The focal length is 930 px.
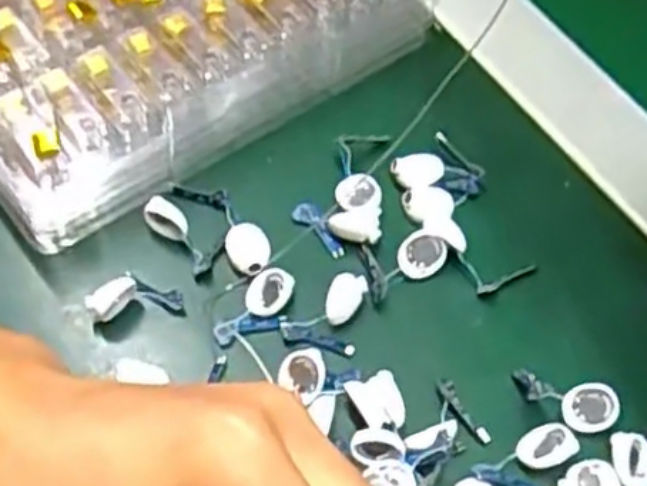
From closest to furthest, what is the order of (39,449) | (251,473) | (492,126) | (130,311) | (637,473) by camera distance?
1. (251,473)
2. (39,449)
3. (637,473)
4. (130,311)
5. (492,126)

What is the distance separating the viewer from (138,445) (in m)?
0.223

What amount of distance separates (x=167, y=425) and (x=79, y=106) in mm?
164

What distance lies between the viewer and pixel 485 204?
36.5cm

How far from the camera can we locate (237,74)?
35.9 centimetres

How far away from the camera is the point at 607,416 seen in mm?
310

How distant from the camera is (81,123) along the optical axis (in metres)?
0.341

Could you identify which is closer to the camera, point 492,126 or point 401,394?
point 401,394

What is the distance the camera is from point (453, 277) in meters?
0.342

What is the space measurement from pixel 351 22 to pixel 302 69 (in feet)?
0.090

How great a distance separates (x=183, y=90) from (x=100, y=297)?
0.087m

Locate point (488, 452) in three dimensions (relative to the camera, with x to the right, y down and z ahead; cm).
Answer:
(5.4, 6.9, 30.5)

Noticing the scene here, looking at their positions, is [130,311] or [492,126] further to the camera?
[492,126]

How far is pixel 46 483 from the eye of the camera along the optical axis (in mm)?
237

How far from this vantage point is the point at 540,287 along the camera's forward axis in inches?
13.59

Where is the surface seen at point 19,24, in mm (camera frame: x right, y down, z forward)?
(-120, -85, 366)

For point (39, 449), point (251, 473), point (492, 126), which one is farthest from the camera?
point (492, 126)

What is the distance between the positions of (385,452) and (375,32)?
0.178 meters

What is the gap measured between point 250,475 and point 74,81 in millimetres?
195

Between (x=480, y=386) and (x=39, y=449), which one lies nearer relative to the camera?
(x=39, y=449)

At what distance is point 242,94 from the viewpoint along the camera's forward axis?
362 millimetres

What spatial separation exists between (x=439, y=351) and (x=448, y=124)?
96 millimetres

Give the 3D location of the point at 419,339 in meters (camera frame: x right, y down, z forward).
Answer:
(0.034, 0.034, 0.327)
